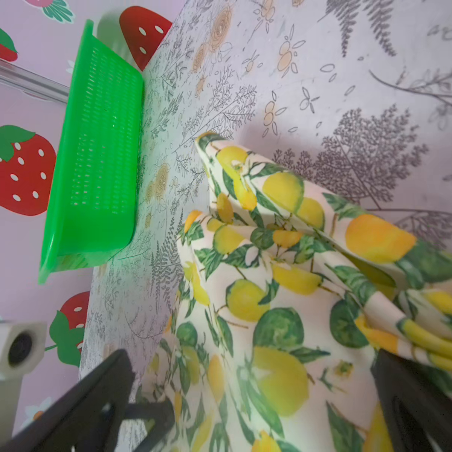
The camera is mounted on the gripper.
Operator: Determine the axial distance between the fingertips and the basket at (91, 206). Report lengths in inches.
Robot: about 9.5 inches
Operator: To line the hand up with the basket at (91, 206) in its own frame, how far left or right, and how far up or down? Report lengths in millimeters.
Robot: left by 216 millimeters, down by 43 millimeters
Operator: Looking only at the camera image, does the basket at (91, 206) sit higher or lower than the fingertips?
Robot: higher
